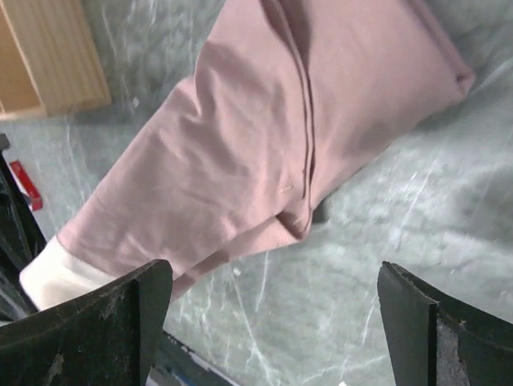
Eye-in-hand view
The off-center distance of the pink cloth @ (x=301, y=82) from the gripper centerline is 1 cm right.
Along the camera's viewing axis, the pink cloth is 15 cm out.
